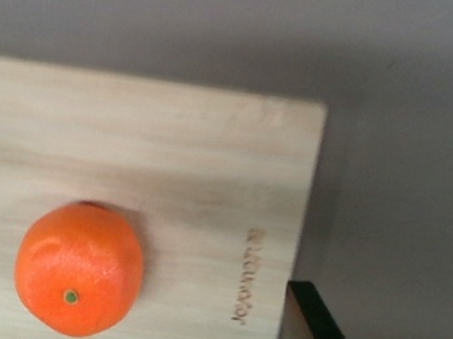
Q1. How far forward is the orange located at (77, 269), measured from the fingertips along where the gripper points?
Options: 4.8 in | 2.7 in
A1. 4.8 in

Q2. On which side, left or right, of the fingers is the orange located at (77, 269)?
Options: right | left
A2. left

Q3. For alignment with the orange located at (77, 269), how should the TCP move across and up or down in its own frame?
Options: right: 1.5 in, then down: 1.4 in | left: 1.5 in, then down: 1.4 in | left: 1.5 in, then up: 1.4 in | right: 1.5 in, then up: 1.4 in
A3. left: 1.5 in, then down: 1.4 in

